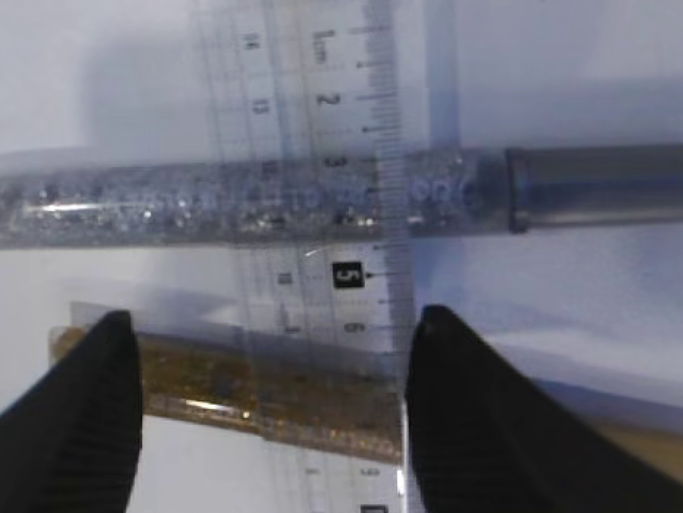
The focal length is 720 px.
fingertip line-up move for the gold glue @ (260, 389): left 0 cm / down 2 cm
fingertips to the gold glue @ (260, 389) along approach axis: 1 cm
required lateral move for the ruler @ (355, 220): right
